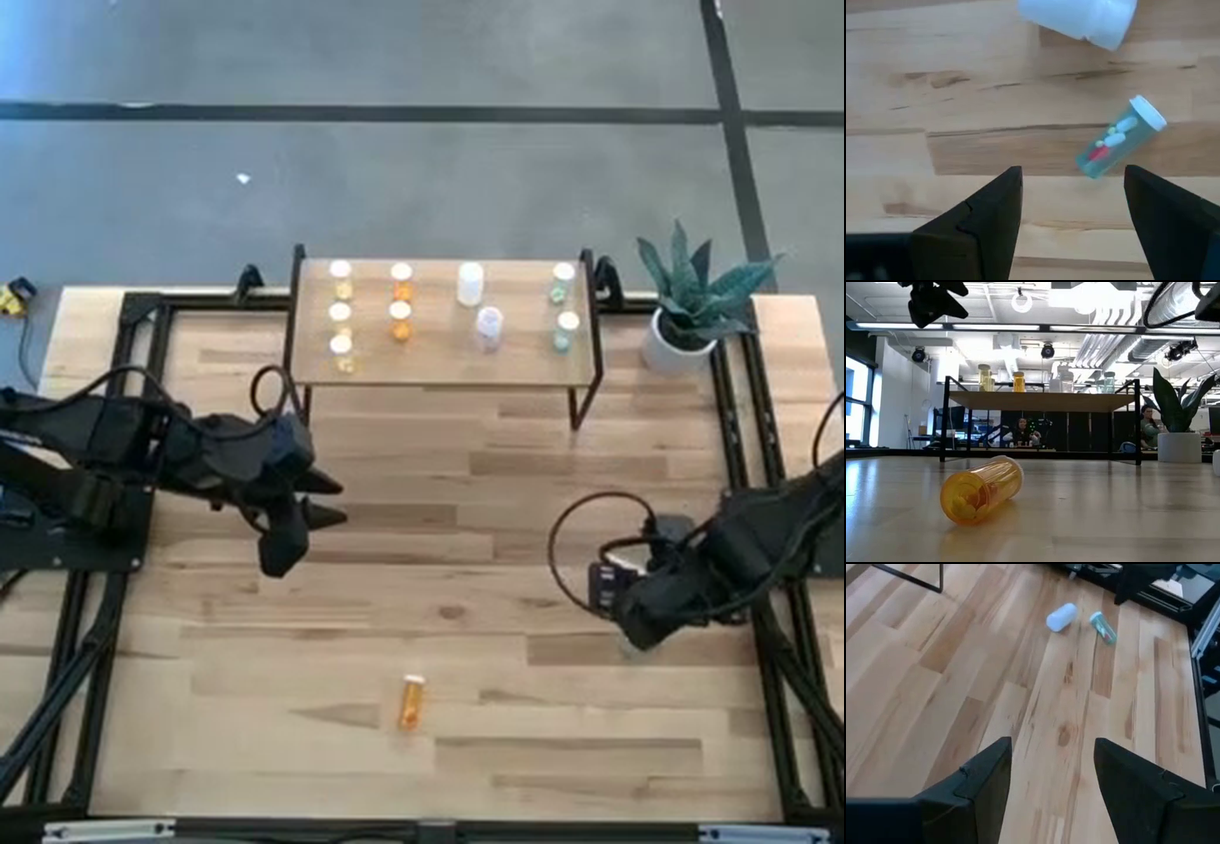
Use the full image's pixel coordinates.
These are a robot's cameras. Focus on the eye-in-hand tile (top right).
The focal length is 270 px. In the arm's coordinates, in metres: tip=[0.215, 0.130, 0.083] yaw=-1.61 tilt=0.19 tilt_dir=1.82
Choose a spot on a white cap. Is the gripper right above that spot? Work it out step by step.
White cap: pixel (1148, 113)
Spot straight below the gripper: (1090, 104)
Error right in the picture ≈ 0.037 m
Error up in the picture ≈ 0.002 m
Picture right, in the arm's axes = (cos(yaw), sin(yaw)) = (cos(-1.61), sin(-1.61)) = (-0.039, -0.999)
Picture up, in the arm's axes = (-sin(yaw), cos(yaw)) = (0.999, -0.039)
Move = error right * picture right + error up * picture up = 0.037 * (-0.039, -0.999) + 0.002 * (0.999, -0.039) = (0.001, -0.037) m
Goal = tip + move = (0.215, 0.130) + (0.001, -0.037) = (0.216, 0.093) m
Distance to move = sqrt(0.001^2 + (-0.037)^2) = 0.037 m
Lined up (within 0.02 m)? 0.037 >= 0.02, so no
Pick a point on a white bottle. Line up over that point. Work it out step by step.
White bottle: pixel (1077, 10)
Spot straight below the gripper: (1090, 104)
Error right in the picture ≈ -0.009 m
Error up in the picture ≈ 0.062 m
Picture right, in the arm's axes = (cos(yaw), sin(yaw)) = (cos(-1.61), sin(-1.61)) = (-0.039, -0.999)
Picture up, in the arm's axes = (-sin(yaw), cos(yaw)) = (0.999, -0.039)
Move = error right * picture right + error up * picture up = -0.009 * (-0.039, -0.999) + 0.062 * (0.999, -0.039) = (0.062, 0.007) m
Goal = tip + move = (0.215, 0.130) + (0.062, 0.007) = (0.277, 0.137) m
Distance to move = sqrt(0.062^2 + 0.007^2) = 0.062 m
Lined up to begin with (within 0.02 m)? 0.062 >= 0.02, so no
